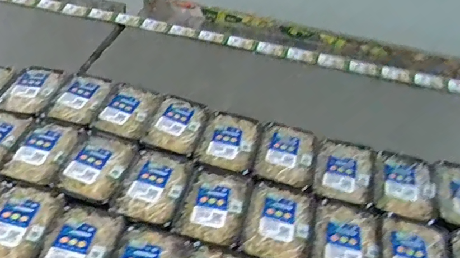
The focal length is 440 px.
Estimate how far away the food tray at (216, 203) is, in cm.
83.1
